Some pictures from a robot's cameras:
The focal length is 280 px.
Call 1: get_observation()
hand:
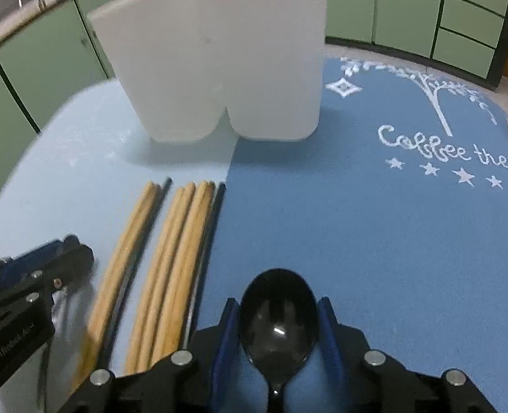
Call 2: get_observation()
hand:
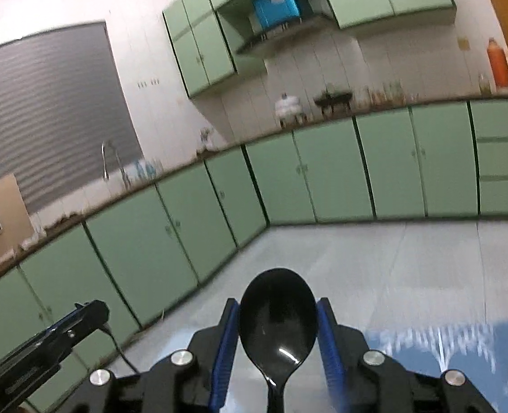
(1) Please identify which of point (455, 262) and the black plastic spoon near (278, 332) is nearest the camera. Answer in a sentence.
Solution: The black plastic spoon near (278, 332) is closest.
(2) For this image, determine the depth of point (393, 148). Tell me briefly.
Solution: Roughly 59.8 inches.
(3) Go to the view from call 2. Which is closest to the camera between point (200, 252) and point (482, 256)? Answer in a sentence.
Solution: Point (482, 256) is closest.
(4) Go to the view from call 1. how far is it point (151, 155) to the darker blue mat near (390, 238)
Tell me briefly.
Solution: About 7.3 inches apart.
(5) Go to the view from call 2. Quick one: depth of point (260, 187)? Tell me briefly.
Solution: 90.6 inches or so.
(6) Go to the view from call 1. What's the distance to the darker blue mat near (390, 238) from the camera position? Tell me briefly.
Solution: Close to 5.5 inches.
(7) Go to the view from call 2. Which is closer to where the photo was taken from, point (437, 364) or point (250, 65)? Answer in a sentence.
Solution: That's point (437, 364).
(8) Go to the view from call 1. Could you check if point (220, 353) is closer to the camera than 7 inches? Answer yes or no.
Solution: Yes
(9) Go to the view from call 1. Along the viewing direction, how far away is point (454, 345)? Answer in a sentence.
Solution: I'd say 3.8 inches.
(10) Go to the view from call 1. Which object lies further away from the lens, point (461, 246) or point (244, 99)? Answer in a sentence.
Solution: My answer is point (244, 99).
